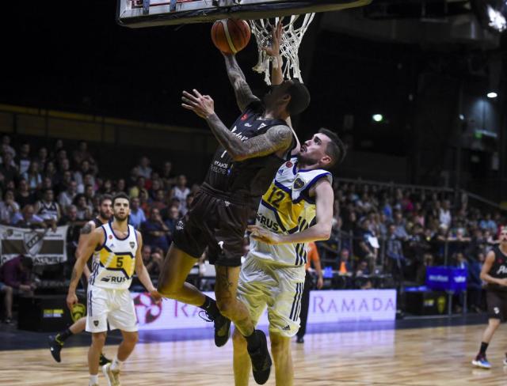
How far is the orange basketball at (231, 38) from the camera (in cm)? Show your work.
Opposite edges: (210, 34), (251, 34)
True size ≈ 28.2 cm
Size in the image = 251 − 210 = 41 px
Focal length ≈ 810 px
Depth = focal length × true size / size in the image = 810 × 28.2 / 41 = 557.1 cm
